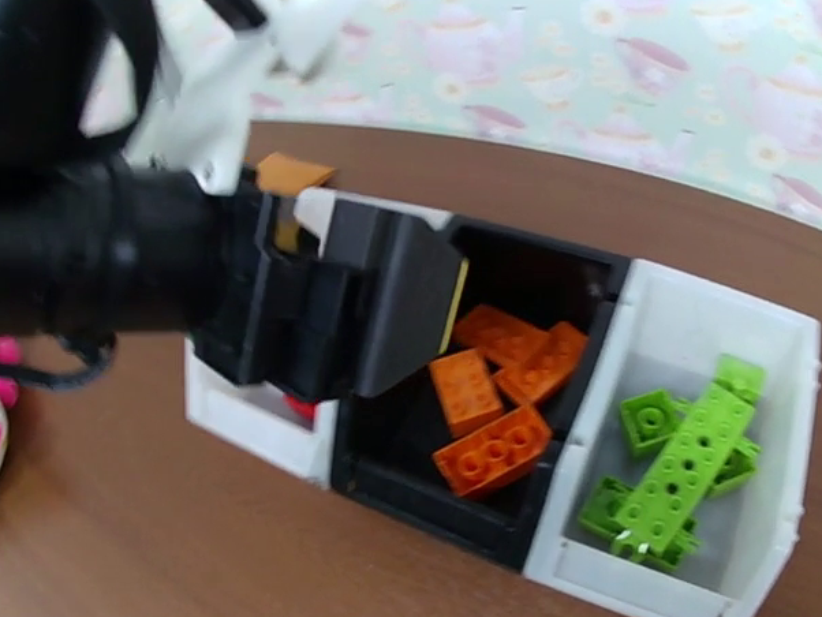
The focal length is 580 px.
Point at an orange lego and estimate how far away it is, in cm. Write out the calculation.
Location: (471, 403)
Opposite edges: (439, 401), (492, 382)
Apparent span = √((492 - 439)² + (401 - 382)²) = 56 px
Physical span ≈ 3.4 cm
Depth = focal length × physical span / apparent span = 580 × 3.4 / 56 = 35.2 cm
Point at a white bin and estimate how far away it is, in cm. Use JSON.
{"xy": [676, 321], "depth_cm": 32.1}
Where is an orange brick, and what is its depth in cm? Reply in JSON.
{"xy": [505, 339], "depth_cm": 36.6}
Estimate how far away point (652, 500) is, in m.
0.277
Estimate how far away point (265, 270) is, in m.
0.159
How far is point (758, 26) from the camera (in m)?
0.322
